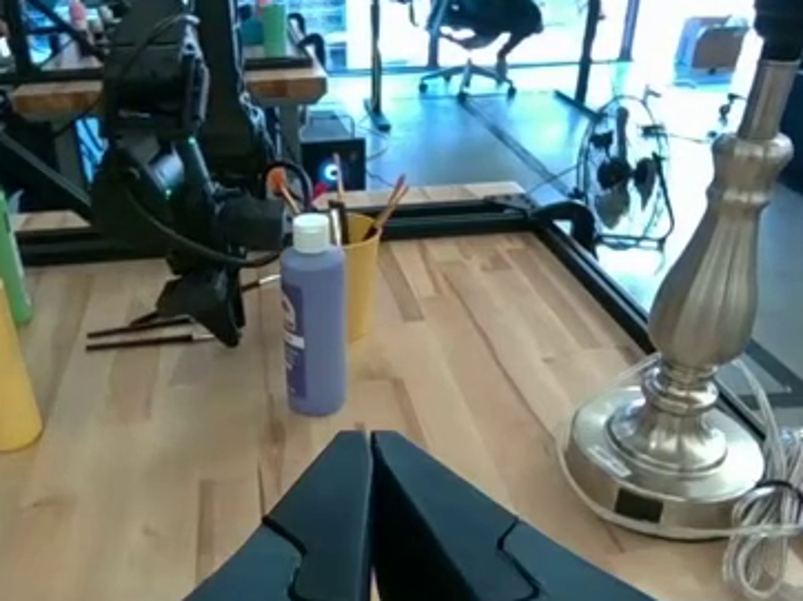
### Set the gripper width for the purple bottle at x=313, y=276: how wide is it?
1.8 inches.

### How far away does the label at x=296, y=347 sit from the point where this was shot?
22.4 inches.

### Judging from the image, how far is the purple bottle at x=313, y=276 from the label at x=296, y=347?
2.7 inches.

